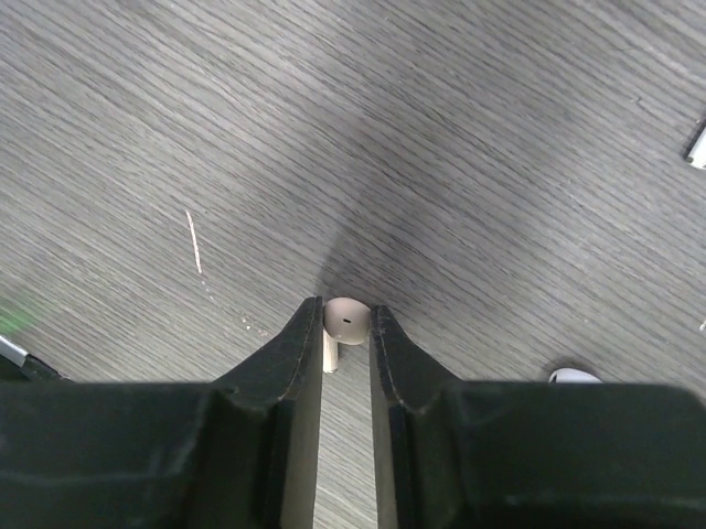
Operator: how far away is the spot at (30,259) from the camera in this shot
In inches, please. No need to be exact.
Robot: around 7 inches
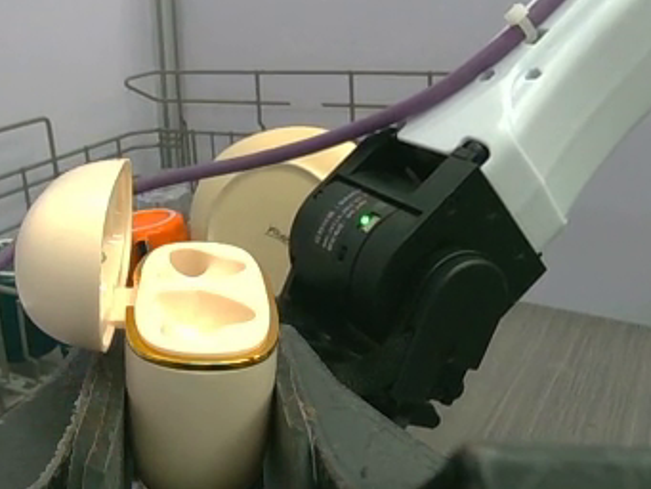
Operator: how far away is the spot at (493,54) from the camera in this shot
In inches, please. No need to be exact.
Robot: around 12 inches
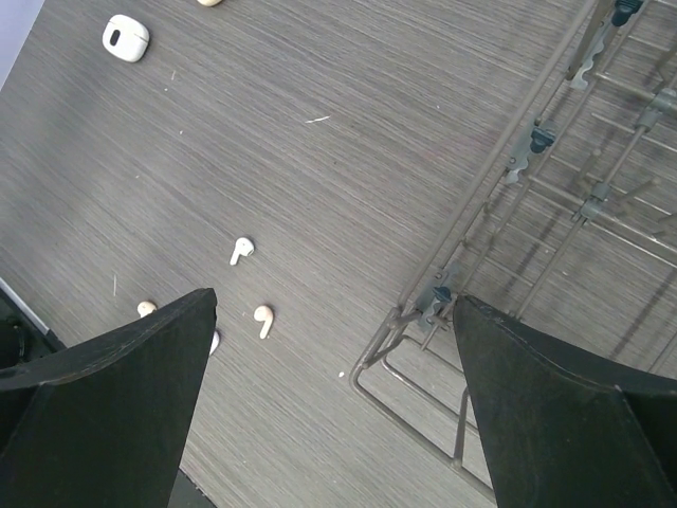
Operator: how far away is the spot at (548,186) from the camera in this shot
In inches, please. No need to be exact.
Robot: around 11 inches
